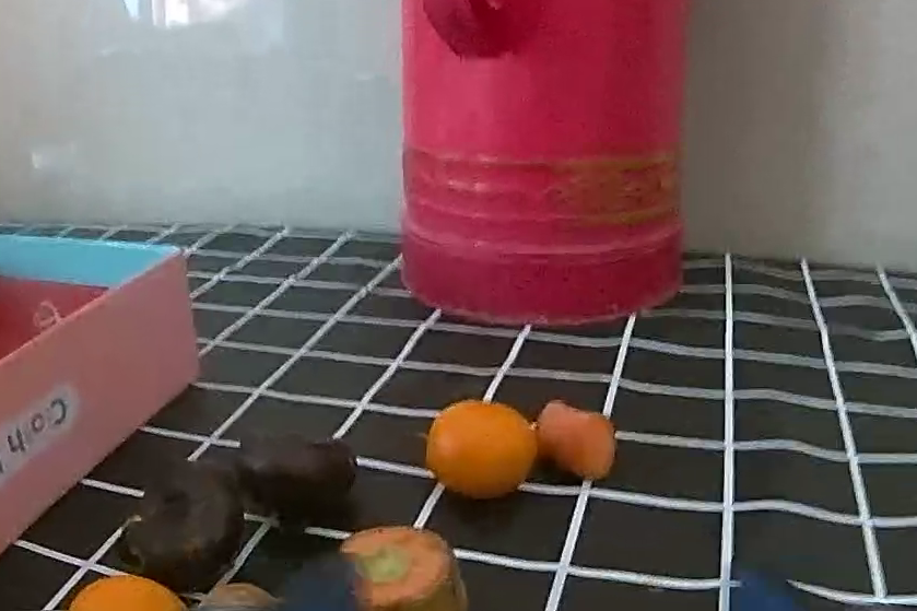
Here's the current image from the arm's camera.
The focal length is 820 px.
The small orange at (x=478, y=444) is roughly 3.3 centimeters across.
